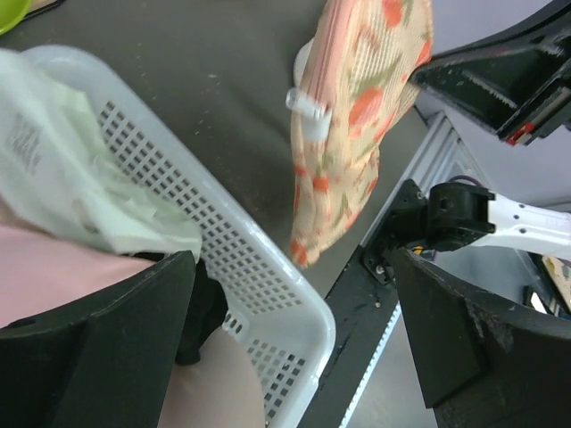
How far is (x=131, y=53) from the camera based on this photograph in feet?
1.255

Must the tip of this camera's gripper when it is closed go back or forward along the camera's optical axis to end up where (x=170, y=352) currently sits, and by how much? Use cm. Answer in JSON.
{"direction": "back", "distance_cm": 2.6}

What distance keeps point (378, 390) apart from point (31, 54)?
0.544 metres

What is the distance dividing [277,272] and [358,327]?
0.750 feet

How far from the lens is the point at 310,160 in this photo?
0.219 m

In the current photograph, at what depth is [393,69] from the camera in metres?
0.213

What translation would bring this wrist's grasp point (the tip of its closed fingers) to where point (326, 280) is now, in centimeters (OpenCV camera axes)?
(5.0, 7.2, 33.6)

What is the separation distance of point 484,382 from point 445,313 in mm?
22

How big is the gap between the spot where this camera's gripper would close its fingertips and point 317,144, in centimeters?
8.2

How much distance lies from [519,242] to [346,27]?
42.0 cm

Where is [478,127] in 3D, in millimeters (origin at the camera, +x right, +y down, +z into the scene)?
(389, -179, 713)

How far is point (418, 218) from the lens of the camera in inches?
19.86

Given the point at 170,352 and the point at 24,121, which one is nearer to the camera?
the point at 170,352

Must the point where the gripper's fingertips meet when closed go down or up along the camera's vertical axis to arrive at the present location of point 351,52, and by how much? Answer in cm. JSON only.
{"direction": "up", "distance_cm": 10.3}

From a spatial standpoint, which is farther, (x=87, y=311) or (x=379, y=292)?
(x=379, y=292)

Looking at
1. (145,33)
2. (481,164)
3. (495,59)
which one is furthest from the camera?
(481,164)

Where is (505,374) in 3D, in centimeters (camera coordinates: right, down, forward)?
(4.4, 3.3, 7.0)

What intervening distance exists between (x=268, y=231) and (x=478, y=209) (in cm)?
27.4

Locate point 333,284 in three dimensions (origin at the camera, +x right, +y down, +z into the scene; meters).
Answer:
(0.061, 0.099, 0.492)

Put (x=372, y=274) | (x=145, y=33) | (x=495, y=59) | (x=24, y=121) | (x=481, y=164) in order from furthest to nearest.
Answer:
(x=481, y=164) > (x=372, y=274) > (x=145, y=33) > (x=495, y=59) > (x=24, y=121)

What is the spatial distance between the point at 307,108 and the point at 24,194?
195mm

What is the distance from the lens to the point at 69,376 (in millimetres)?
68

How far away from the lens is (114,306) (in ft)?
0.285

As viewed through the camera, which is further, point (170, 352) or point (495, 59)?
point (495, 59)

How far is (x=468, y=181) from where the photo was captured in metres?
0.727

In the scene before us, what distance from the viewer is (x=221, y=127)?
1.412 feet

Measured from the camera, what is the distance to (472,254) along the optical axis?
0.693 m
